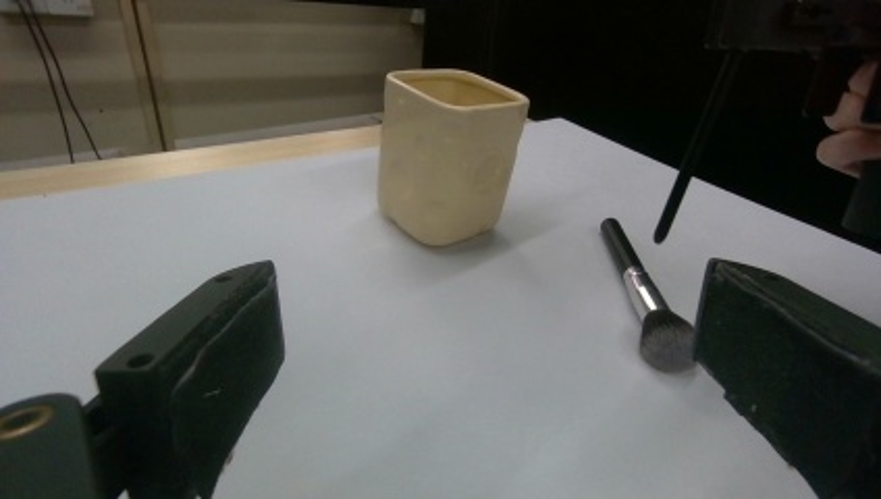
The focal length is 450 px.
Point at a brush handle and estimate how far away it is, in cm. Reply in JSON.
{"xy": [616, 240], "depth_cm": 36.4}
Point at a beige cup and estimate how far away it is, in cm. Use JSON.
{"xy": [454, 119], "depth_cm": 27.5}
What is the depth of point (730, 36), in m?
0.165
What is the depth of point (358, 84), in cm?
165.9
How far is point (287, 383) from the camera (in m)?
0.221
